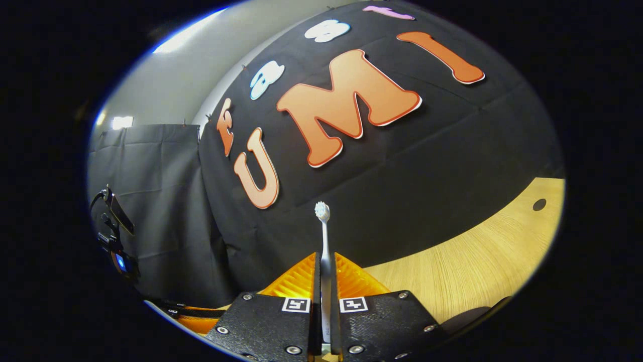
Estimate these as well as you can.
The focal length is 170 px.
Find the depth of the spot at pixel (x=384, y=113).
32.3 centimeters
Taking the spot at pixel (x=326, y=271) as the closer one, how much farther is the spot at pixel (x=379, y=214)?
26.5 centimeters
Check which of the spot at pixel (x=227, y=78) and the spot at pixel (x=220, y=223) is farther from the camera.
the spot at pixel (x=227, y=78)
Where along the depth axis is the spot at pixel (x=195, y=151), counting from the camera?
83.9 centimeters
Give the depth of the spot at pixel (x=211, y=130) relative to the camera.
83.7 centimeters
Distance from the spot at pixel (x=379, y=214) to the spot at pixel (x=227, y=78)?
153.7 centimeters
